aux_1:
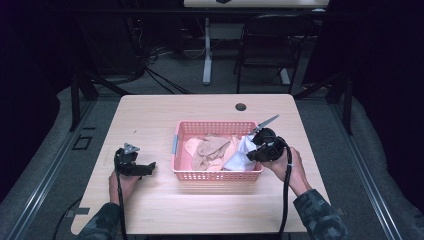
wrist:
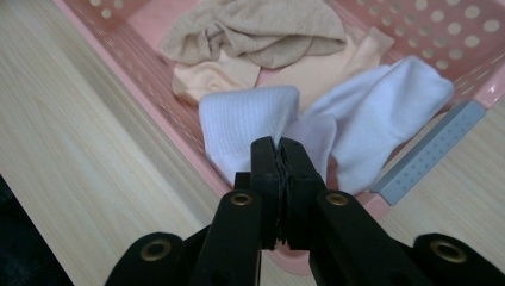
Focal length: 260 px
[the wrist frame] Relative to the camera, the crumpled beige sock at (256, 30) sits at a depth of 229 mm.
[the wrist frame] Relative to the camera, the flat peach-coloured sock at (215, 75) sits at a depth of 243 mm.
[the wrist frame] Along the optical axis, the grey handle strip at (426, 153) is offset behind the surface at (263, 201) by 61 mm.
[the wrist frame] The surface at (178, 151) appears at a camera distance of 238 mm.
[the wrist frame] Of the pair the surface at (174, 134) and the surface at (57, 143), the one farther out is the surface at (57, 143).
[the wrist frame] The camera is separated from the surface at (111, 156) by 242 mm.
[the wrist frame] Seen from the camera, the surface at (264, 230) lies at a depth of 81 mm.
